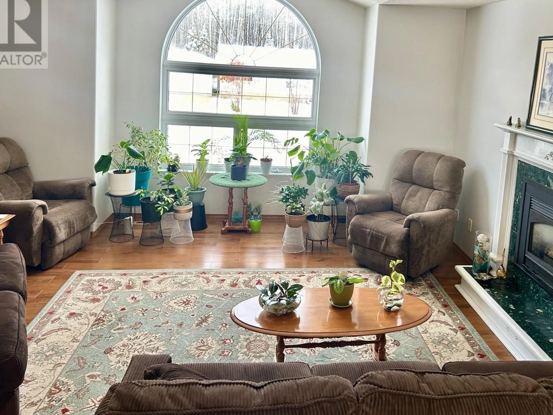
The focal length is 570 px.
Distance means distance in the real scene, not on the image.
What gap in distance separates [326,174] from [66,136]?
258cm

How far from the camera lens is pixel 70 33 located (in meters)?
5.30

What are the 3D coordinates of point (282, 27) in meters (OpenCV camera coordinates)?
(0.07, -1.96, 6.16)

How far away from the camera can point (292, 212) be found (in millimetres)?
5361

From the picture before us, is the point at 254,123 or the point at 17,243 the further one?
the point at 254,123

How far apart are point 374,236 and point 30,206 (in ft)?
9.11

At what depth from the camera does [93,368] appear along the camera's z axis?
126 inches

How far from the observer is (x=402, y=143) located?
579 centimetres

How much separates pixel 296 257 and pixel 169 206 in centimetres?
132

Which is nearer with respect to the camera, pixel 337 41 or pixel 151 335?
pixel 151 335

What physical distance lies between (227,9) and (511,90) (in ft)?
10.2

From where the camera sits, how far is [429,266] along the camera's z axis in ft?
15.5

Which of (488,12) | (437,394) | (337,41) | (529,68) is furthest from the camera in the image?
(337,41)

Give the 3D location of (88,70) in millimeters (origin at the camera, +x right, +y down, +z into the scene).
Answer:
(-1778, -1298, 5344)

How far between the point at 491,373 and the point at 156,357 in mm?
1271

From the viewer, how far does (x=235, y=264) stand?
494 cm

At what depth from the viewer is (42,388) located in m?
2.98

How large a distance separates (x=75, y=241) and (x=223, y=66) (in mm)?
2514

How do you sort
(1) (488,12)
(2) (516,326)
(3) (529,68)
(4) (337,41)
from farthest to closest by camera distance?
1. (4) (337,41)
2. (1) (488,12)
3. (3) (529,68)
4. (2) (516,326)

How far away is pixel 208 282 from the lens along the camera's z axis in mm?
4504

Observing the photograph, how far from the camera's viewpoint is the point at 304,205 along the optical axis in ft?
17.8

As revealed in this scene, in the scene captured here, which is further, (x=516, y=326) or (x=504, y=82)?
(x=504, y=82)

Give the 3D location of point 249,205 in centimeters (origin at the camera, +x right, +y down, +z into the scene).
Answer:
(-29, -2, 613)
